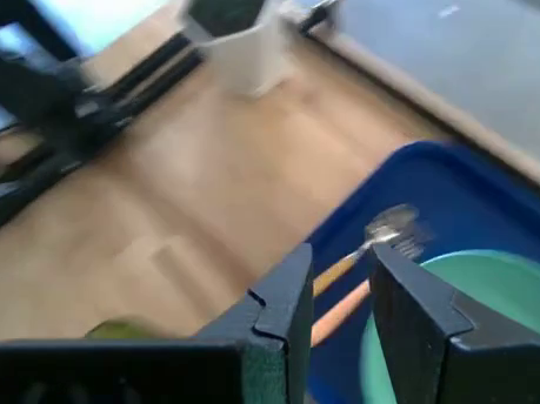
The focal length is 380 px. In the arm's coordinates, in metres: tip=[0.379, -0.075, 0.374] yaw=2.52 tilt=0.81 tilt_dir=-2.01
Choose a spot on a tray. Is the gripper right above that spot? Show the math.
Tray: pixel (482, 211)
Going straight down, the gripper lands at: (376, 344)
Offset right in the picture: about 0.147 m
Offset up in the picture: about 0.159 m
Picture right, in the arm's axes = (cos(yaw), sin(yaw)) = (cos(2.52), sin(2.52)) = (-0.813, 0.582)
Picture up, in the arm's axes = (-sin(yaw), cos(yaw)) = (-0.582, -0.813)
Move = offset right * picture right + offset up * picture up = 0.147 * (-0.813, 0.582) + 0.159 * (-0.582, -0.813) = (-0.212, -0.044) m
Target = tip + move = (0.379, -0.075) + (-0.212, -0.044) = (0.167, -0.119) m
Length of the move = sqrt((-0.212)^2 + (-0.044)^2) = 0.217 m
Lined up (within 0.02 m)? 0.217 >= 0.02, so no
